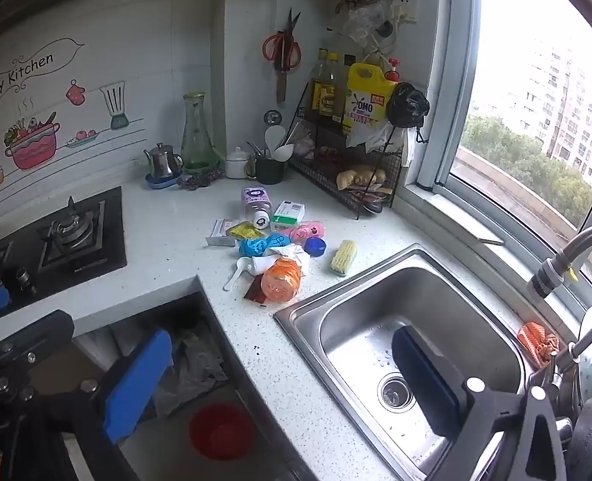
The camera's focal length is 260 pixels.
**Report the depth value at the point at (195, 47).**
About 0.633 m from the camera.

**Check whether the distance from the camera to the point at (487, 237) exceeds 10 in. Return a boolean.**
true

